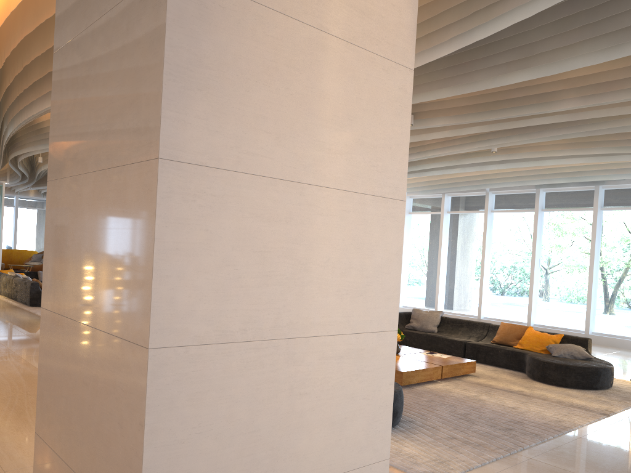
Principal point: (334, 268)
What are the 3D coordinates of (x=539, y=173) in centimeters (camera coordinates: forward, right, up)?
(1203, 451, 208)

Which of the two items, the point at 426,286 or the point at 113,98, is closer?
the point at 113,98

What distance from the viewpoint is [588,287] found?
12182mm

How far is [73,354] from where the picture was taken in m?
2.34

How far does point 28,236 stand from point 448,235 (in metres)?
20.3

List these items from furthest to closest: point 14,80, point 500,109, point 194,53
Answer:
point 14,80 → point 500,109 → point 194,53

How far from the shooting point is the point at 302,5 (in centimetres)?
214

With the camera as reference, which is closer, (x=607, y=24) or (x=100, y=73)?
(x=100, y=73)

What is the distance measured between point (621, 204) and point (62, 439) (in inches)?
483

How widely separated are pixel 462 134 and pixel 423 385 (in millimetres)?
3729

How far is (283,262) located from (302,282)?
0.43 feet

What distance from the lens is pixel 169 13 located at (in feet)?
5.83

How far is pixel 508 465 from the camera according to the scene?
4.37m

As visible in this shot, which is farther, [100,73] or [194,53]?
[100,73]

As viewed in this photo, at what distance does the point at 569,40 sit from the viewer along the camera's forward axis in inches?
198

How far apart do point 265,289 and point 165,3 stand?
1.04 m

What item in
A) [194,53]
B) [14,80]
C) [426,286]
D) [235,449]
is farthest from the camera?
[426,286]

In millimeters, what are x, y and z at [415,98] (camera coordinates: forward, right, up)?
(6622, 984, 2059)

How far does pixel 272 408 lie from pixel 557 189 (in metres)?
12.3

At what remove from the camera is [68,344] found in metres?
2.38

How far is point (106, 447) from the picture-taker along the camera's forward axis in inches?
80.1

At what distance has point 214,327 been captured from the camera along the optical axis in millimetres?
1954

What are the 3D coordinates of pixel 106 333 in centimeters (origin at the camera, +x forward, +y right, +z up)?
(207, -86, -25)
